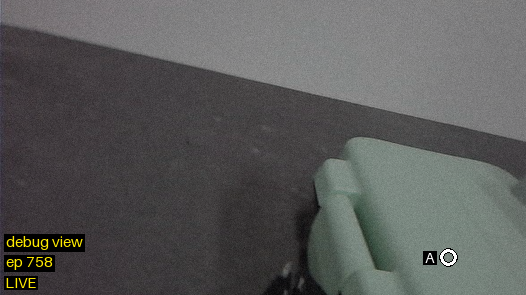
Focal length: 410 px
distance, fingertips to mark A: 13.7 cm
